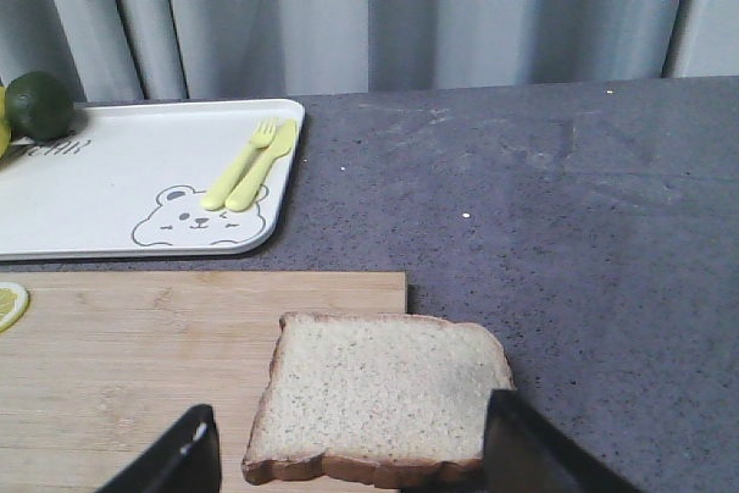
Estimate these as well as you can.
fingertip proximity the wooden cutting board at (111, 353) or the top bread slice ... The top bread slice
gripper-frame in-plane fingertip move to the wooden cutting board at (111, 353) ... 6.2 inches left, then 4.4 inches down
